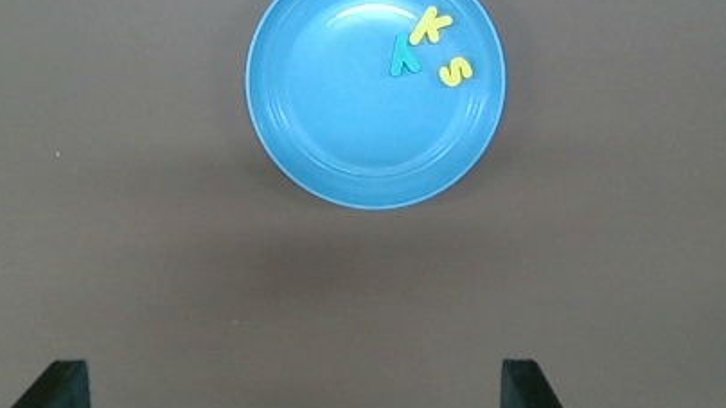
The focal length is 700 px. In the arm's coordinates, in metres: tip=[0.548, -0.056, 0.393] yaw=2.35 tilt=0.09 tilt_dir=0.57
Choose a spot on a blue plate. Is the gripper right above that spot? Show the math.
Blue plate: at (374, 117)
Going straight down, the gripper lands at: (338, 102)
Gap right in the picture ≈ 0.028 m
Gap up in the picture ≈ -0.013 m
Picture right, in the arm's axes = (cos(yaw), sin(yaw)) = (cos(2.35), sin(2.35)) = (-0.703, 0.711)
Picture up, in the arm's axes = (-sin(yaw), cos(yaw)) = (-0.711, -0.703)
Move = gap right × picture right + gap up × picture up = 0.028 × (-0.703, 0.711) + (-0.013) × (-0.711, -0.703) = (-0.010, 0.029) m
New position = tip + move = (0.548, -0.056) + (-0.010, 0.029) = (0.538, -0.027) m
Distance to move = √((-0.010)² + 0.029²) = 0.031 m
Lined up (within 0.02 m)? 0.031 ≥ 0.02, so no
